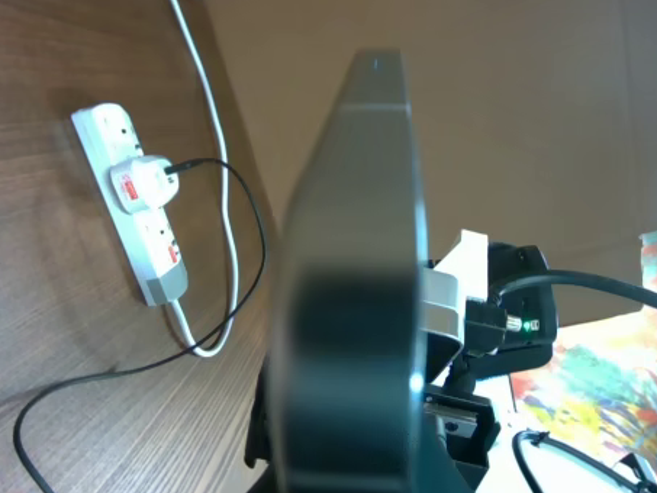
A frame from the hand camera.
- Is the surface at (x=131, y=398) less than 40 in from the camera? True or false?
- True
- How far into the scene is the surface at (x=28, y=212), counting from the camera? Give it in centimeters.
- 39 cm
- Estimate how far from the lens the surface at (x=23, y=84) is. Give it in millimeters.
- 407 mm
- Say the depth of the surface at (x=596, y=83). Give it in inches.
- 29 in
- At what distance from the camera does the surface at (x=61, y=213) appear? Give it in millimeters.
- 417 mm
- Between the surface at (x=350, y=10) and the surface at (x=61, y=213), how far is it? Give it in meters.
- 0.55 m
